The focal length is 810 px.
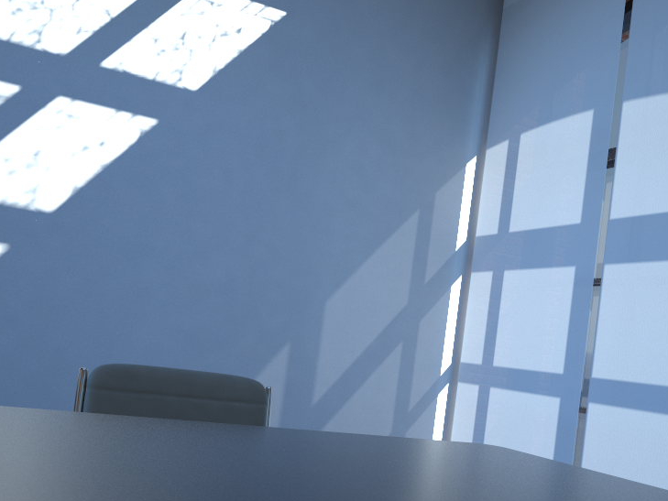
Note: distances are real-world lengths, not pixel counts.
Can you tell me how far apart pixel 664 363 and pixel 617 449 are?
524 mm

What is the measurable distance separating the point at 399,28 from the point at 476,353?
2224 mm

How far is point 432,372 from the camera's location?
5487 millimetres

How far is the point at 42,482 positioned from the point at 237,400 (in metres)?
1.30

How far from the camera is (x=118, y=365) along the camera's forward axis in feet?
7.32

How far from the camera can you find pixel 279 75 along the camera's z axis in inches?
203

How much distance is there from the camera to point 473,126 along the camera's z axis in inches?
226

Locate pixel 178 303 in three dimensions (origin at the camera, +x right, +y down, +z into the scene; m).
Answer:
(-0.91, 0.31, 4.80)

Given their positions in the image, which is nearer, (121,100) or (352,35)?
(121,100)

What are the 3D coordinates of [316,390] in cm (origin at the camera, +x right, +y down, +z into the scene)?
(-11, 89, 512)

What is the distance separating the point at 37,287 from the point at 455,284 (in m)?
2.70

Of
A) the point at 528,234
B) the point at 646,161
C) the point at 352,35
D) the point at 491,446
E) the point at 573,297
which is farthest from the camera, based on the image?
the point at 352,35

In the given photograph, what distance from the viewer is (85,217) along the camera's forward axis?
4.62m

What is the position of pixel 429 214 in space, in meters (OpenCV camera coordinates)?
(0.65, -0.24, 5.55)

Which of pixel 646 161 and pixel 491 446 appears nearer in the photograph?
pixel 491 446

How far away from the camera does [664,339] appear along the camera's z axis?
389 centimetres

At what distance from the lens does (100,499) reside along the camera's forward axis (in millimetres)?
992

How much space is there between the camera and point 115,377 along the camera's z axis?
7.25 feet

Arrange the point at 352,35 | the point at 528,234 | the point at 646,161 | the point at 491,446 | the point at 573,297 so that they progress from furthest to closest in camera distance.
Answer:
the point at 352,35 > the point at 528,234 > the point at 573,297 > the point at 646,161 > the point at 491,446

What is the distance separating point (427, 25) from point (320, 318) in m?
2.13

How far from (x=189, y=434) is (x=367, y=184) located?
3749 millimetres

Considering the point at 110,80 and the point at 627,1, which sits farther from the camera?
the point at 627,1

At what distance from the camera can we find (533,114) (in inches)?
206
